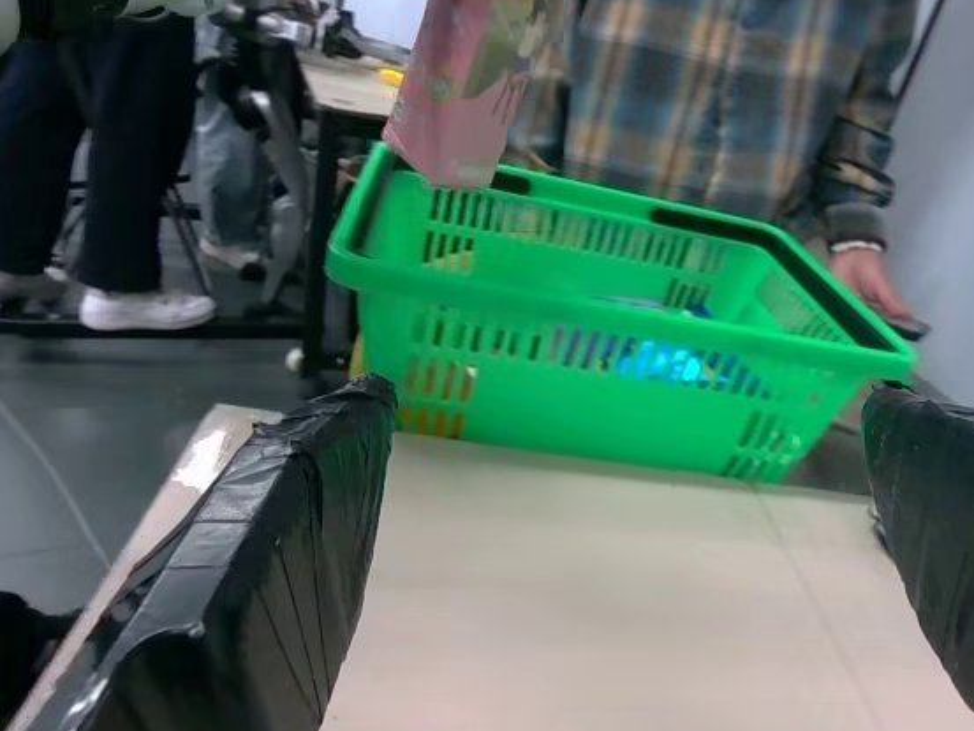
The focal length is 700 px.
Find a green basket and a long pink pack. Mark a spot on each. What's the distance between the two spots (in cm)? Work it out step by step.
Green basket: at (599, 344), depth ≈ 47.9 cm
Long pink pack: at (472, 67), depth ≈ 43.6 cm
Gap across the image ≈ 19.3 cm
Depth gap = 47.9 - 43.6 = 4.3 cm
Total distance = √(gap across the image² + depth gap²) = √(19.3² + 4.3²) = 19.8 cm
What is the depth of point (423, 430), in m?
0.506
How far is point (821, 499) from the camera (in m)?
0.532
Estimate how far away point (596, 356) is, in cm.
48.3
